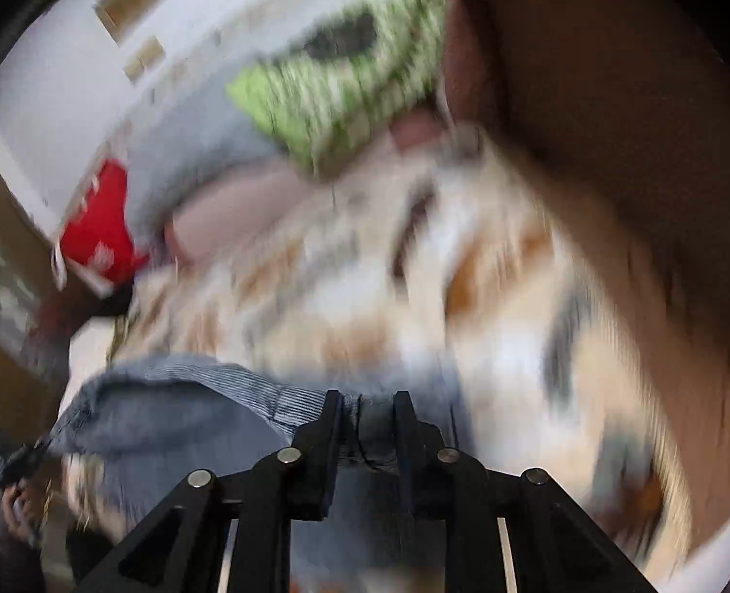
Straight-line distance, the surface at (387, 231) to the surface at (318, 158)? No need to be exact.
My estimate is 26 centimetres.
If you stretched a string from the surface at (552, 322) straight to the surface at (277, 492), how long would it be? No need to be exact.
25 centimetres or so.
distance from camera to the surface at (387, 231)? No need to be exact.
Estimated at 42 centimetres.
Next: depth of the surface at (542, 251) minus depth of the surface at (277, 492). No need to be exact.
Roughly 21 centimetres farther from the camera.
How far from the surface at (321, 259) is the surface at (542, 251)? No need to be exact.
About 31 centimetres, straight-line.
